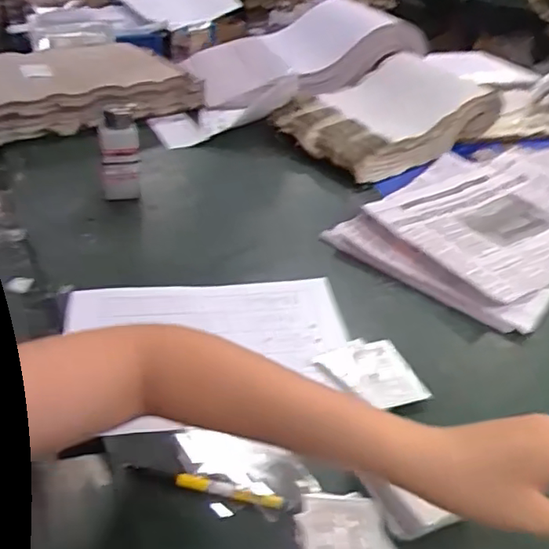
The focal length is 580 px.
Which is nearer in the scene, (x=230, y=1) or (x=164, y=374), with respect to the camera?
(x=164, y=374)

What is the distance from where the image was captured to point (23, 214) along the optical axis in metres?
0.787

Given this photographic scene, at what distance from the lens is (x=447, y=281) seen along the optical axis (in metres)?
0.731

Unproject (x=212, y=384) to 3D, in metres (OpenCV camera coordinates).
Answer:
(-0.043, 0.076, 0.400)

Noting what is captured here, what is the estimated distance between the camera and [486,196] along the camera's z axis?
926mm

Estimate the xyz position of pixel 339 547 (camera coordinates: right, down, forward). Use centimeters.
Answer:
(4.9, 20.2, 43.2)

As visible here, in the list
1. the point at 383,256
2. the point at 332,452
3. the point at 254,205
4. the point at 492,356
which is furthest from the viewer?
the point at 254,205

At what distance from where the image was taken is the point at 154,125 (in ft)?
3.505

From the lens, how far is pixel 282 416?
0.386 meters

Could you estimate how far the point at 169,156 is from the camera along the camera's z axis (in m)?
0.959

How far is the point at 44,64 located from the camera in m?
1.056

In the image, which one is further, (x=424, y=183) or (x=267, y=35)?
(x=267, y=35)

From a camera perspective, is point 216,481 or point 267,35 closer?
point 216,481

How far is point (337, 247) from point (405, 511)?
0.401 meters

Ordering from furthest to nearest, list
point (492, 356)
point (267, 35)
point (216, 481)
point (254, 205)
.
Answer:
point (267, 35) > point (254, 205) > point (492, 356) > point (216, 481)

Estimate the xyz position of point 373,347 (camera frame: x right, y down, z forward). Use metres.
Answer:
(0.105, 0.077, 0.616)

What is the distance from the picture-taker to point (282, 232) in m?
0.795

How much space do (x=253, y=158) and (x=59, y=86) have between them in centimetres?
35.7

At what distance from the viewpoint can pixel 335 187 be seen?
92.3cm

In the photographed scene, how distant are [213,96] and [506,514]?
1078 millimetres

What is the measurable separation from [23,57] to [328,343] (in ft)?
2.786

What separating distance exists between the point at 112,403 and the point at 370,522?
8.53 inches

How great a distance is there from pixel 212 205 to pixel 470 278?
37.0cm
